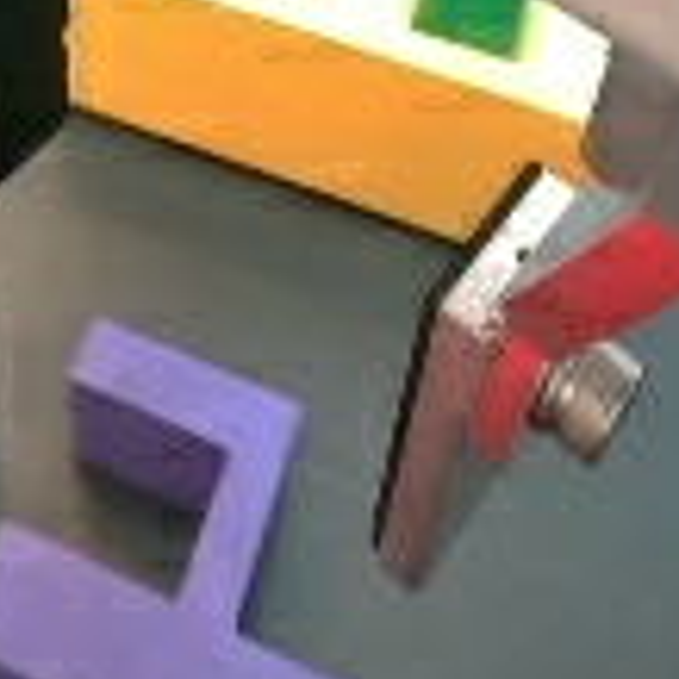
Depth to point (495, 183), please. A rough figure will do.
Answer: ~0.36 m
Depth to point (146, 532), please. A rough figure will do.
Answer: ~0.30 m
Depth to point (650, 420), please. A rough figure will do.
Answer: ~0.36 m
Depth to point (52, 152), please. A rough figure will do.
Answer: ~0.37 m
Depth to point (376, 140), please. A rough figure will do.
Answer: ~0.37 m
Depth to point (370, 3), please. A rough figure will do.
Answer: ~0.36 m
